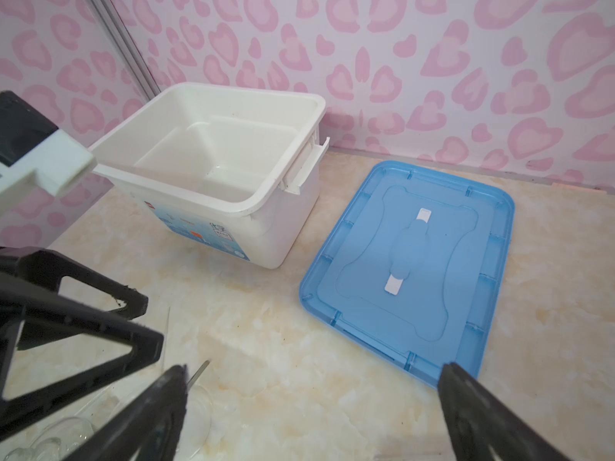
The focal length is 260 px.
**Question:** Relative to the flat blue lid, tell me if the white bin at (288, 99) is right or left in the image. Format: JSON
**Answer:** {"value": "left"}

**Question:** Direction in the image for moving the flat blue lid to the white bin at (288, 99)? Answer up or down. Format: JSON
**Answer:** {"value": "up"}

